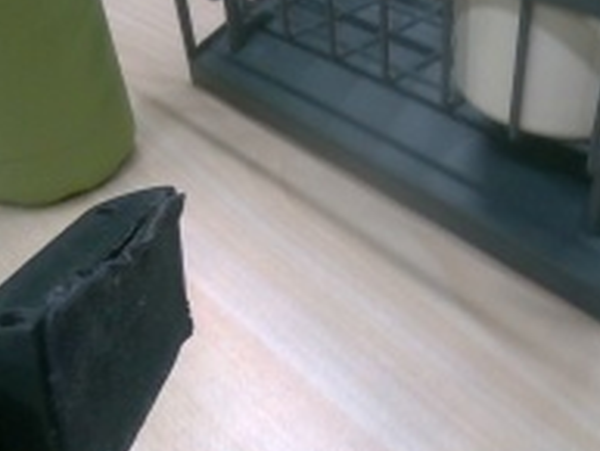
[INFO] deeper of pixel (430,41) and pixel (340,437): pixel (430,41)
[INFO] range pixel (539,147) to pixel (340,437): 12.3 cm
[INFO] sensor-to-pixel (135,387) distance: 8.4 cm
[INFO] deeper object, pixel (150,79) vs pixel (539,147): pixel (150,79)
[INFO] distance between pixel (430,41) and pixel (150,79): 14.3 cm
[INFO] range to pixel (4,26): 22.3 cm
